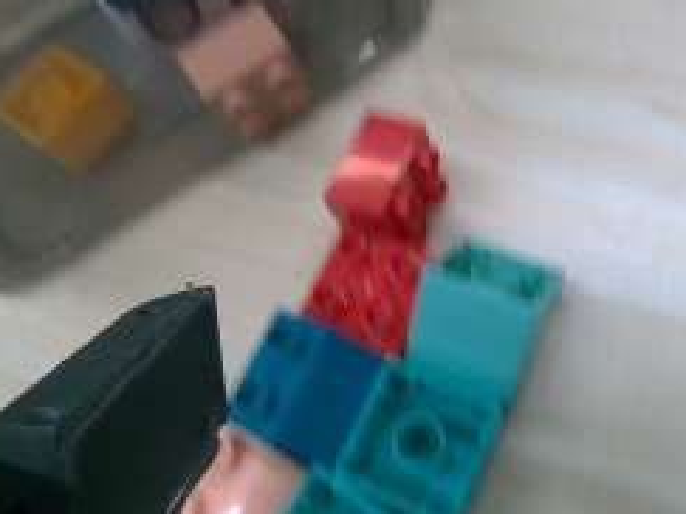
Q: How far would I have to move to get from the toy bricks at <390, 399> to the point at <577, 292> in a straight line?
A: 6.4 cm
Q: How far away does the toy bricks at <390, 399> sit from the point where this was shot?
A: 15.7 cm
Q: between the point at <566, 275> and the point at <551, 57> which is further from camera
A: The point at <551, 57>
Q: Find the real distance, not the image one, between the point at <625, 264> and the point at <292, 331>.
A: 9.8 cm
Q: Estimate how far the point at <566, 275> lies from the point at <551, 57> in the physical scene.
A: 8.3 cm
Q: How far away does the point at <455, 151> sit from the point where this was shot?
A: 20.5 cm
